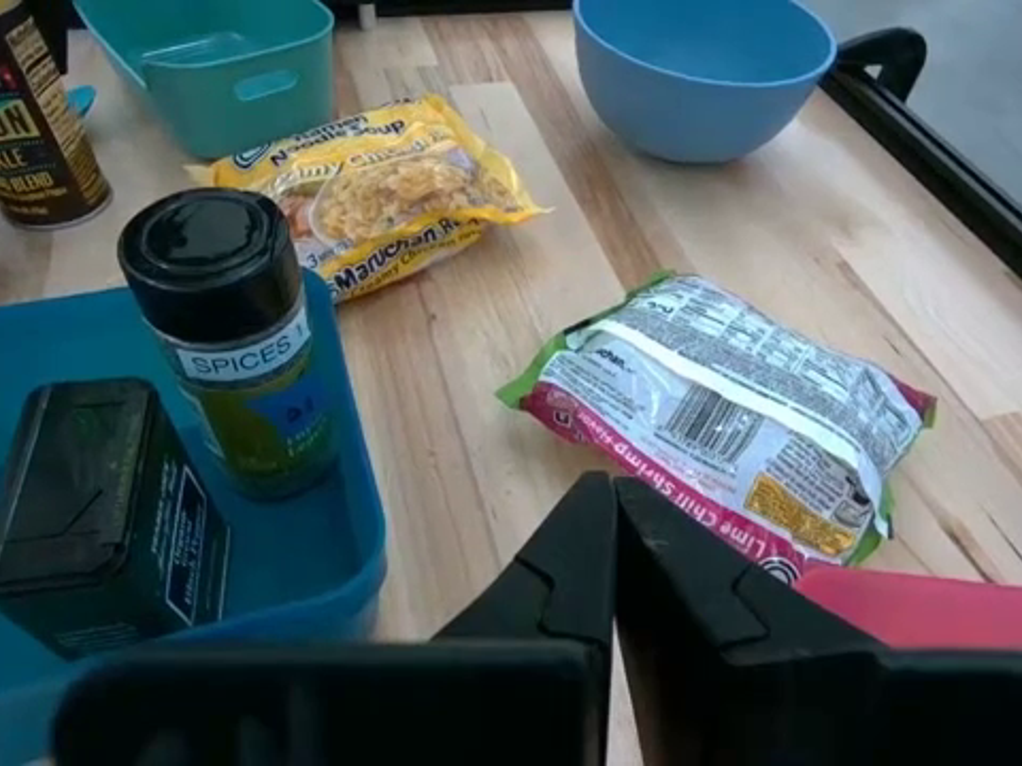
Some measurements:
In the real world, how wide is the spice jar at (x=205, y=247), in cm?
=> approximately 4.1 centimetres
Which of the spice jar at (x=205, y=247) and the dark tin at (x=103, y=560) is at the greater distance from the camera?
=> the spice jar
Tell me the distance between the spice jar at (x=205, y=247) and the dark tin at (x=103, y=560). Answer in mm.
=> approximately 83 millimetres
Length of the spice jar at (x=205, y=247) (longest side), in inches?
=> approximately 4.2 inches
